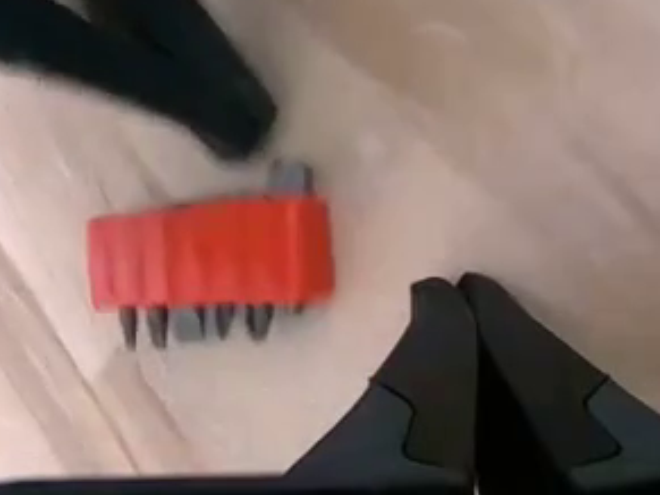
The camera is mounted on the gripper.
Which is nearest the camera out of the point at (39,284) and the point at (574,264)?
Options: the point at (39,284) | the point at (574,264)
the point at (574,264)
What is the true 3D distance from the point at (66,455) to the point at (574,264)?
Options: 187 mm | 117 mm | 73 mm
117 mm
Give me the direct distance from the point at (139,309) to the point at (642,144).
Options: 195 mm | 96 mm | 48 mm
96 mm
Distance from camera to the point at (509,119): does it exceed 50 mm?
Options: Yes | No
Yes
